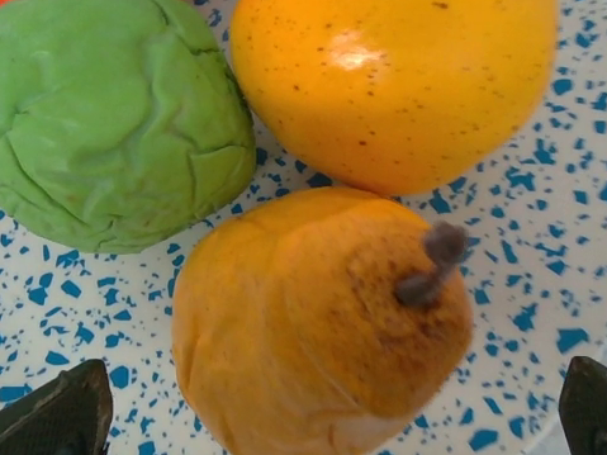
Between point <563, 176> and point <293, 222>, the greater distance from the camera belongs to point <563, 176>.
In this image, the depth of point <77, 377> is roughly 8.7 centimeters.
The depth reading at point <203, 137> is 10.9 centimeters.
